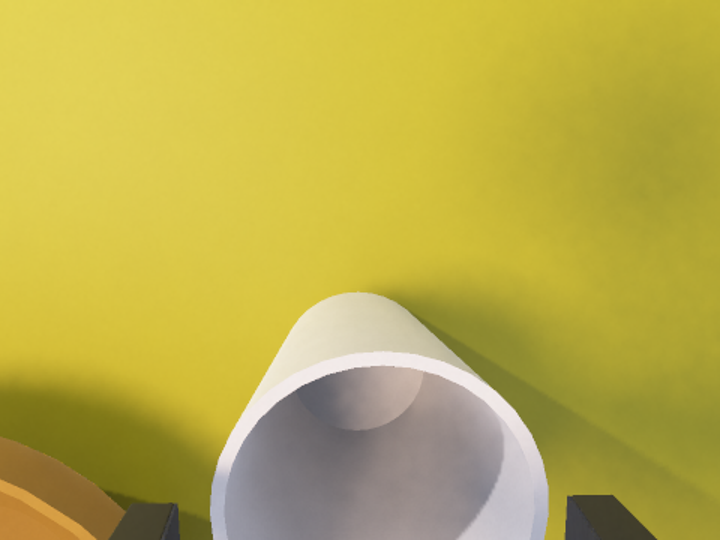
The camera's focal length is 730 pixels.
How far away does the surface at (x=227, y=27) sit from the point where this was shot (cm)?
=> Maybe 22.3 cm.
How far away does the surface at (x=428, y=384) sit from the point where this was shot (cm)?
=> Maybe 23.9 cm.
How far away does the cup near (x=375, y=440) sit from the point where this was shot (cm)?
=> Maybe 24.1 cm.
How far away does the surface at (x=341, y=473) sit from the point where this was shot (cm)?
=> Maybe 22.3 cm.
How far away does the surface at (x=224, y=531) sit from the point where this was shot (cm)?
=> Maybe 15.5 cm.
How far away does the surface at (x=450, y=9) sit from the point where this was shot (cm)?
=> Maybe 22.5 cm.
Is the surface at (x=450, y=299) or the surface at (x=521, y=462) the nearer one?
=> The surface at (x=521, y=462).
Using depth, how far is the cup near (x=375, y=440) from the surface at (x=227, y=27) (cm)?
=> Best guess: 14.0 cm.
